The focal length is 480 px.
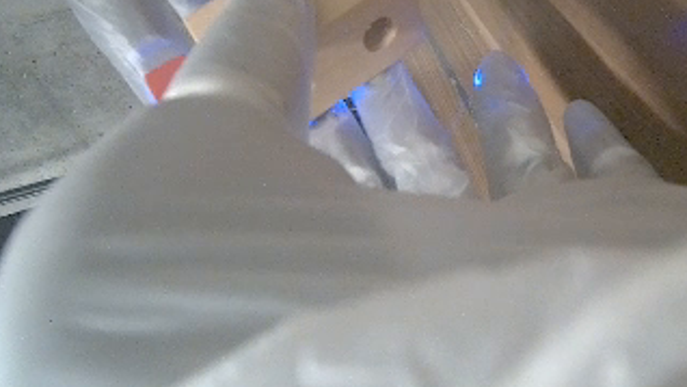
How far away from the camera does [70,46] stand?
2.454ft

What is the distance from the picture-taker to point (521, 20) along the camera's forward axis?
237 millimetres

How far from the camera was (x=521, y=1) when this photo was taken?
230 millimetres

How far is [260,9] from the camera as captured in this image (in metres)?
0.105

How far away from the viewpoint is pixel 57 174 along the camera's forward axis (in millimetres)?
892

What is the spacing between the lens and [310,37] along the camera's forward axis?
11.3 cm

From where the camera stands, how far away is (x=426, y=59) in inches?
20.03
